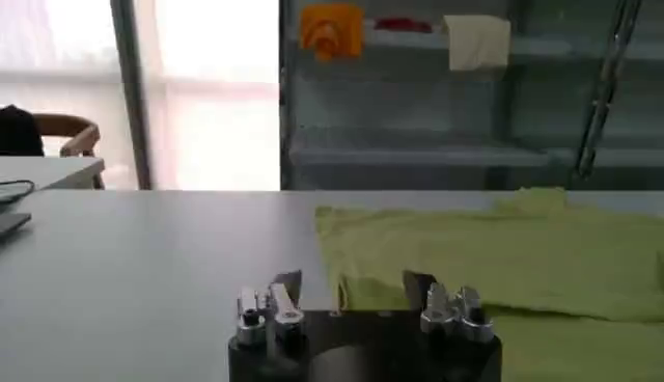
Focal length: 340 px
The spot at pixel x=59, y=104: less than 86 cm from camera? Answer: No.
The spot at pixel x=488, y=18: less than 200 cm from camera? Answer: Yes.
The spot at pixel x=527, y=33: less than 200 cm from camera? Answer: Yes.
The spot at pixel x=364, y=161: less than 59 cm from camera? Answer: No.
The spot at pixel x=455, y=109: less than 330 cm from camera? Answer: Yes.
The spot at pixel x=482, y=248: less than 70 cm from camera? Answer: Yes.
